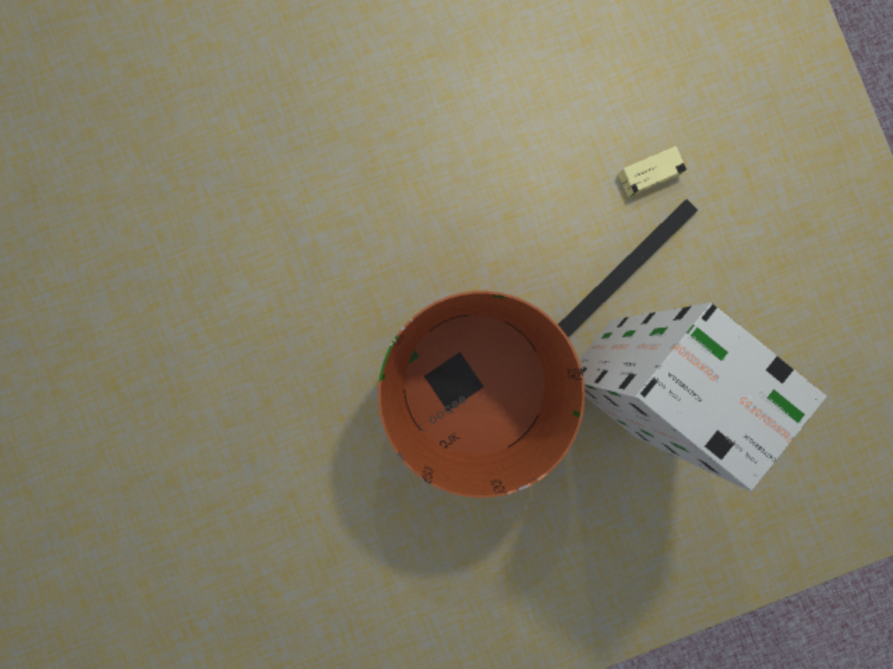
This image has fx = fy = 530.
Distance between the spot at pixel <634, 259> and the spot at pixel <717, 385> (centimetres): 21.9 cm
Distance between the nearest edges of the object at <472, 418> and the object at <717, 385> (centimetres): 0.6 cm
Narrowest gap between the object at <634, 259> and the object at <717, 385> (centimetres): 1.7 cm
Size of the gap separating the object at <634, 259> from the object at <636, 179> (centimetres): 2.4 cm
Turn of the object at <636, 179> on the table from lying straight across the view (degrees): 23 degrees
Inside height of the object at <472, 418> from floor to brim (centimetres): 10.0 cm
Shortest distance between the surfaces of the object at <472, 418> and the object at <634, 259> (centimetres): 1.6 cm
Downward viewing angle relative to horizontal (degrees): 88 degrees
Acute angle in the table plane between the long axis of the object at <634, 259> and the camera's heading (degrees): 42 degrees
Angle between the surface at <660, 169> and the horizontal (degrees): 0 degrees
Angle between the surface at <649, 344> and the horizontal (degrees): 90 degrees
